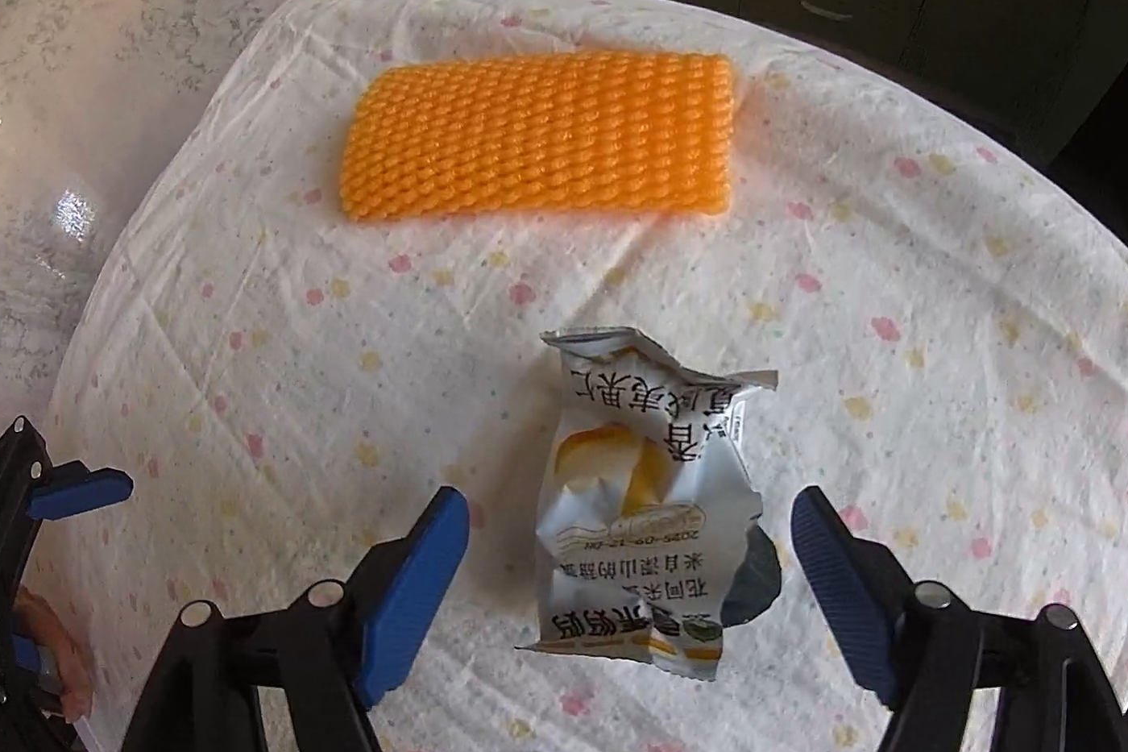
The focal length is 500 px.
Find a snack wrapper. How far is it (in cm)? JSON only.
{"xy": [654, 552], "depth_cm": 10.2}
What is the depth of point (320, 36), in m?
0.200
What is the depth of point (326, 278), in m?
0.160
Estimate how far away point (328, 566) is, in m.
0.127
